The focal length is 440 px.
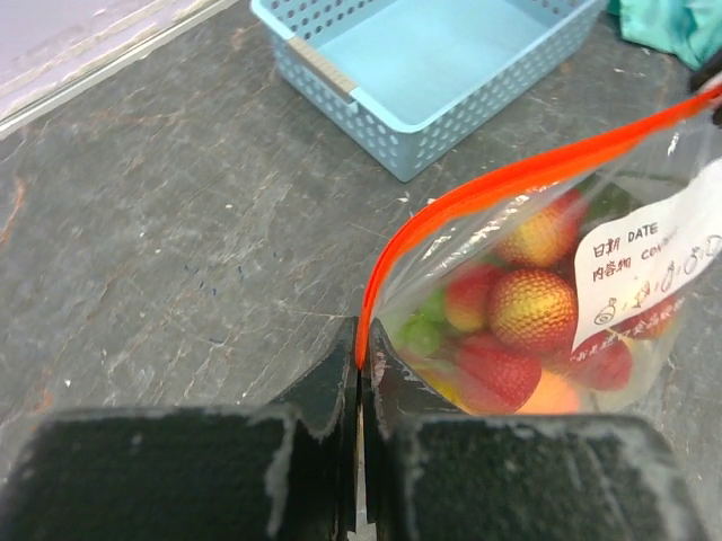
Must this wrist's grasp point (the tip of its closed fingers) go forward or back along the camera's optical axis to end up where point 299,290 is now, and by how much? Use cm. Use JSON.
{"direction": "forward", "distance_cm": 21.8}

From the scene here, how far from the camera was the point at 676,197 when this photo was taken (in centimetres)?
17.2

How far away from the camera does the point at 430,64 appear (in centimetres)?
46.7

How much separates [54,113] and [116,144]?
85 mm

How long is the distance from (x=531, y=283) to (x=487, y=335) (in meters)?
0.030

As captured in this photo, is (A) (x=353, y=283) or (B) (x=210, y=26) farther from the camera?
(B) (x=210, y=26)

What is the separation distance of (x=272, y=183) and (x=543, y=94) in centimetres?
29.2

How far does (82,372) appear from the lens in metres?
0.340

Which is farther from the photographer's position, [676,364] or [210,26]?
[210,26]

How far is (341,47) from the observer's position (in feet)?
1.568

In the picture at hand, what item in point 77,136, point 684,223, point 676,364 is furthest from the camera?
point 77,136

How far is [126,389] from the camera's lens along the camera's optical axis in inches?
13.20

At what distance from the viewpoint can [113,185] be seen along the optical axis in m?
0.412

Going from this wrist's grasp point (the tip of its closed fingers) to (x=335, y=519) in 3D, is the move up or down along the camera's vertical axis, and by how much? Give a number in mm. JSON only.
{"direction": "down", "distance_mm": 17}

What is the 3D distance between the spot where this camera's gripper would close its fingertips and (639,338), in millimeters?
144

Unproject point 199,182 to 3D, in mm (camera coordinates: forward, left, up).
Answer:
(412, 159, 82)

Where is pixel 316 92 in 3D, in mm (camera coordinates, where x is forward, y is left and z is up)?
(416, 49, 168)

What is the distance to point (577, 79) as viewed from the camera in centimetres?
46.1

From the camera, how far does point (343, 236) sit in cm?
38.7

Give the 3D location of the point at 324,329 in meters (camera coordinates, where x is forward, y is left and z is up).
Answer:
(0.353, 0.035, -0.048)

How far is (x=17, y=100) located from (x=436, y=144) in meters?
0.431

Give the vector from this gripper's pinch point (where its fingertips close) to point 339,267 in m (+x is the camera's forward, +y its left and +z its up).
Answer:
(0.226, 0.022, 0.021)

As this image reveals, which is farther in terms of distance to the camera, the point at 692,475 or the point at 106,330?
the point at 106,330

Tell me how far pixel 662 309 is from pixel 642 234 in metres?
0.050

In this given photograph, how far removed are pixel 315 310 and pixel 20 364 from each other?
9.26 inches

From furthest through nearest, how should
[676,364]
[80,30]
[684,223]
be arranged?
[80,30] > [676,364] > [684,223]

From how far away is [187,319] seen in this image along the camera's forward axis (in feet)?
1.172
